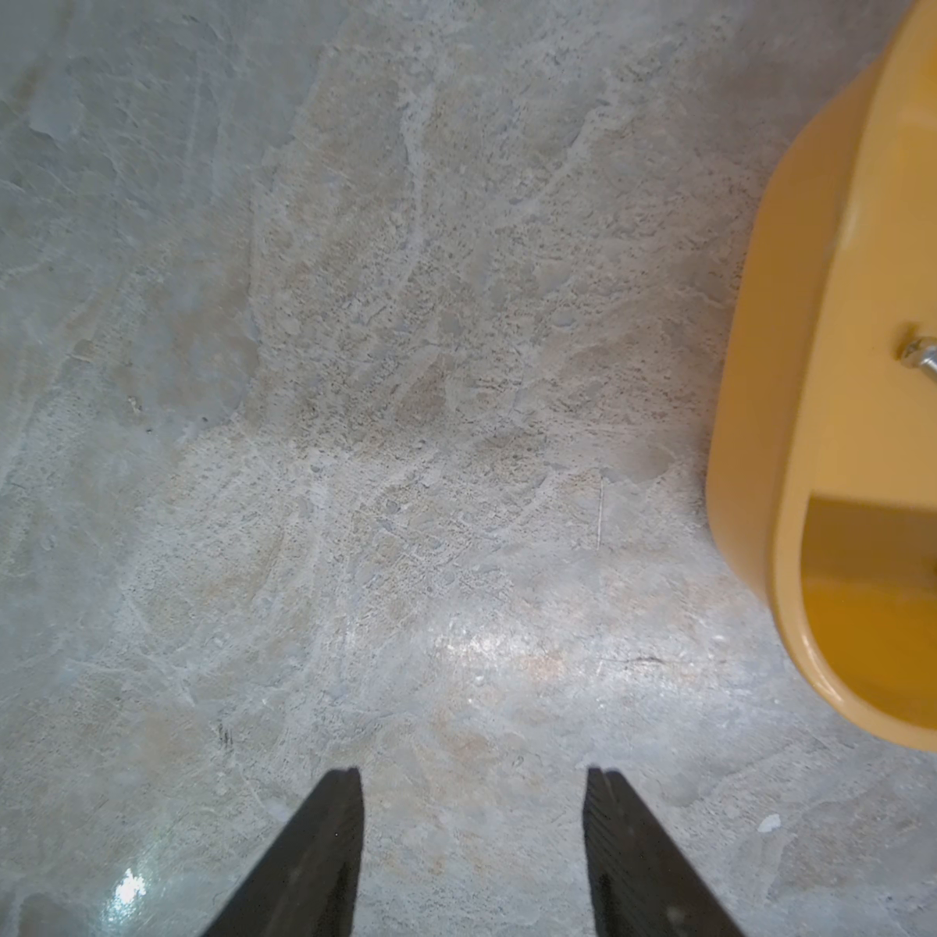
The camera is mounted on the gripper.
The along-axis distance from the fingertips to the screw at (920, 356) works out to 3.7 inches.
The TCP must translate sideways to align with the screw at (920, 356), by 5.2 inches right.
